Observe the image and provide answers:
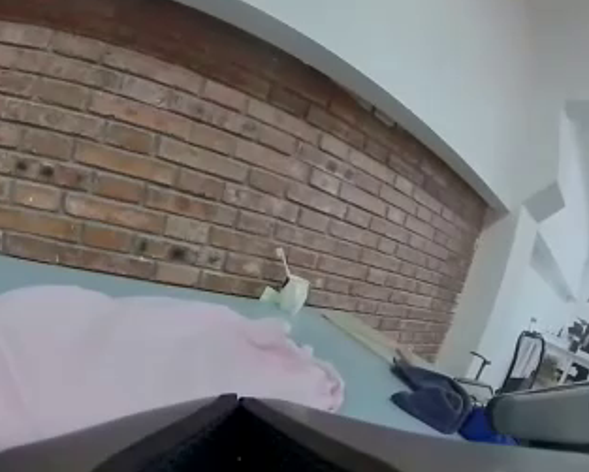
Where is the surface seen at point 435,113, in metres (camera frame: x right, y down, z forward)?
(0.477, -0.405, 0.907)

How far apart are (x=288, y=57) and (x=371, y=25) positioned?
0.248 metres

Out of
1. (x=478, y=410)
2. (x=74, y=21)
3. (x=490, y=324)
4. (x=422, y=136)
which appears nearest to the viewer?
(x=478, y=410)

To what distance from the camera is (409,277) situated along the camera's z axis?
120.1 centimetres

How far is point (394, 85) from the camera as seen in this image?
783 millimetres

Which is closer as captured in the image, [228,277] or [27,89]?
[27,89]

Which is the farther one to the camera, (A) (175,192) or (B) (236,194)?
(B) (236,194)

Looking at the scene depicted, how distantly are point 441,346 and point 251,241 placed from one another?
1.379 m

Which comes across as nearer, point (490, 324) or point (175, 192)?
point (175, 192)

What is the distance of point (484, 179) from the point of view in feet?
3.840

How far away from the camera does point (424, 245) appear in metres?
1.222

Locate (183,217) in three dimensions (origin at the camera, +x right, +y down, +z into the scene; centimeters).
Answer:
(-26.8, -4.9, 65.5)

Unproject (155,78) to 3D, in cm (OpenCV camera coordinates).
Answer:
(-30.5, -37.7, 56.5)

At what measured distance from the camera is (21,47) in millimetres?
384

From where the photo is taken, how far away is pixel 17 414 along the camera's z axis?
0.440 feet

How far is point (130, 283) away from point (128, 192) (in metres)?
0.214

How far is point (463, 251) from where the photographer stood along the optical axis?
1452mm

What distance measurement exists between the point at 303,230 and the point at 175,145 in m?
0.433

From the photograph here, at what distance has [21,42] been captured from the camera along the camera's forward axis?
38.1cm

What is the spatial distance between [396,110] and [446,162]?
0.413 metres

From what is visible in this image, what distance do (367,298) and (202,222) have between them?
0.696 m

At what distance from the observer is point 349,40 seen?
0.676 m

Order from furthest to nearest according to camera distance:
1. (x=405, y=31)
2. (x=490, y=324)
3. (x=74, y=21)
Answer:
(x=490, y=324), (x=405, y=31), (x=74, y=21)
